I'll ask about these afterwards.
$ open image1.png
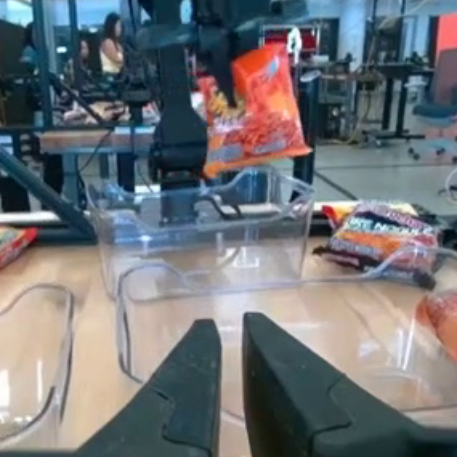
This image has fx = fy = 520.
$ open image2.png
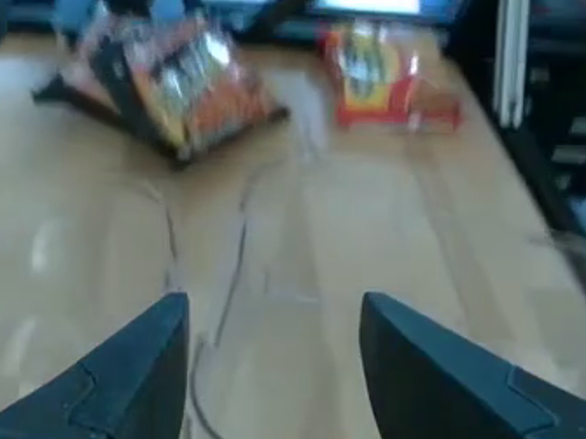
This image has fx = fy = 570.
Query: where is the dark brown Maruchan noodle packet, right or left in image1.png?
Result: right
